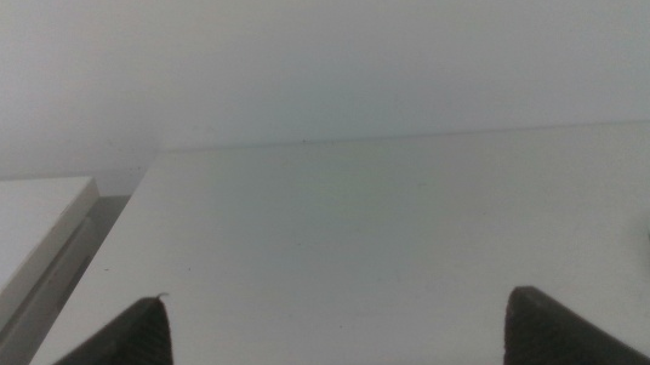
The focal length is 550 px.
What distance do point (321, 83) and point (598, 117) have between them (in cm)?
31.6

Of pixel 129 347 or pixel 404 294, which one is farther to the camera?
pixel 404 294

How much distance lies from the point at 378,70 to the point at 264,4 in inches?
5.51

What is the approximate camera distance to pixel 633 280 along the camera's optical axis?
0.389m

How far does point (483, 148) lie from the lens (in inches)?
23.43

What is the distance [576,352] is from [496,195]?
433mm

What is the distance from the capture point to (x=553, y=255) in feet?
1.384

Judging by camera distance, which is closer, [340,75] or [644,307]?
[644,307]

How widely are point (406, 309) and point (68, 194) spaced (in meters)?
0.376

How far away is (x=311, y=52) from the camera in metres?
0.595

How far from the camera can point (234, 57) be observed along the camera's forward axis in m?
0.597

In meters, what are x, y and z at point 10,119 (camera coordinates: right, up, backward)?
(-0.360, 0.072, -0.630)

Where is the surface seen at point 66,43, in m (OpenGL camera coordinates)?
(-0.276, 0.149, -0.589)

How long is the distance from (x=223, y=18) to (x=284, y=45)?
0.068 m

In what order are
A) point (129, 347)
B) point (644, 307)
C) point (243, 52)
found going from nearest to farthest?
point (129, 347) → point (644, 307) → point (243, 52)

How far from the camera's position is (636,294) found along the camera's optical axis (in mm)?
376

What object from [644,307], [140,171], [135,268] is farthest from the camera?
[140,171]

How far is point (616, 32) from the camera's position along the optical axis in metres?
0.587

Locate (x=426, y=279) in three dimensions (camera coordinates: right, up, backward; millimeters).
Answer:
(75, -72, -405)

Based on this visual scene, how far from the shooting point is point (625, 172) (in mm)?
528

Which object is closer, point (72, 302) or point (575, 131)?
point (72, 302)

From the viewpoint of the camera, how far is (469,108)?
625mm

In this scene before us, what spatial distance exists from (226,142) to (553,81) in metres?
0.374
